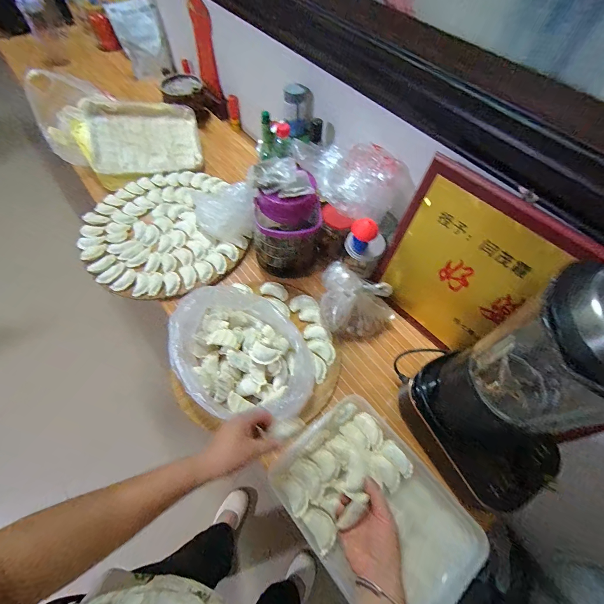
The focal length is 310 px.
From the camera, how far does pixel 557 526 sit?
3.123ft

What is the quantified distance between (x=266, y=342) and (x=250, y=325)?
8.5cm

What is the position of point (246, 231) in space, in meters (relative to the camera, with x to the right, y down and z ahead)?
(-0.145, -0.186, 0.810)

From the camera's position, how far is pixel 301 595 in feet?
3.19

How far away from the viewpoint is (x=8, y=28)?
1.53 meters

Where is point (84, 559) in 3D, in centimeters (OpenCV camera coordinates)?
(-22.4, 26.5, 31.8)

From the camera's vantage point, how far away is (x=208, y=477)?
39.7cm

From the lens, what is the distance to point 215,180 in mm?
952

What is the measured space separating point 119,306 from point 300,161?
1460 mm

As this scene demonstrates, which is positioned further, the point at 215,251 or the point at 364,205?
the point at 215,251

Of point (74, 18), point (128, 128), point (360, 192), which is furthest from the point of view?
point (74, 18)

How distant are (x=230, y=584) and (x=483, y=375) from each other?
108.1cm

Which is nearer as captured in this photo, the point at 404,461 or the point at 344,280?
the point at 404,461

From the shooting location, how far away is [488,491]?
51.0 cm

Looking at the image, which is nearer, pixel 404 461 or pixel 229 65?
pixel 404 461

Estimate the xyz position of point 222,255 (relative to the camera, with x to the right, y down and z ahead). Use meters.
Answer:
(-0.204, -0.119, 0.793)

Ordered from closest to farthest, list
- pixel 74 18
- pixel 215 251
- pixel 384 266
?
pixel 384 266, pixel 215 251, pixel 74 18

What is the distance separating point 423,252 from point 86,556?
718 millimetres

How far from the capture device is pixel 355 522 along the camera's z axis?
42.7 centimetres

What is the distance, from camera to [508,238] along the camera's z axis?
1.623 feet

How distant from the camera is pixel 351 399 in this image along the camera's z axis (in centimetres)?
58.2

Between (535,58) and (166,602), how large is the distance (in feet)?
2.50

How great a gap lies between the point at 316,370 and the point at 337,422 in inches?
4.50
